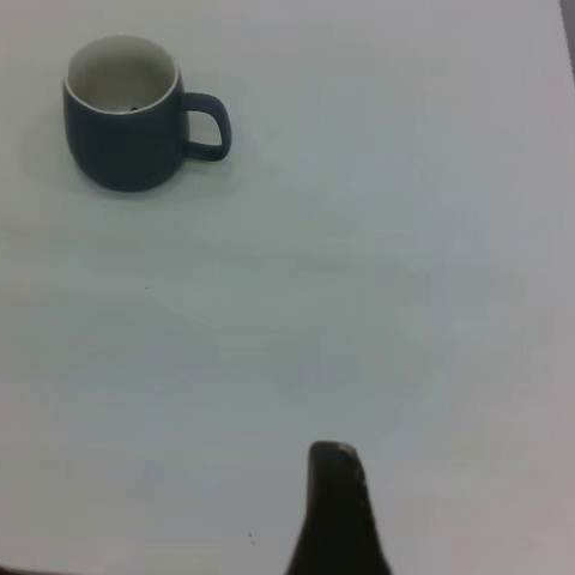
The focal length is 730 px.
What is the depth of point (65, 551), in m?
0.438
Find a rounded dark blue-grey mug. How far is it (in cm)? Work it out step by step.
Location: (127, 101)
Edge pixels: (111, 36), (167, 179)
Apparent span = sqrt((167 - 111)^2 + (179 - 36)^2) = 154 px
Physical span ≈ 11.2 cm
Distance from the camera = focal length * physical span / apparent span = 730 * 11.2 / 154 = 53.1 cm
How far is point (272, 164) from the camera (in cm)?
57.6
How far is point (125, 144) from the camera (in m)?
0.520
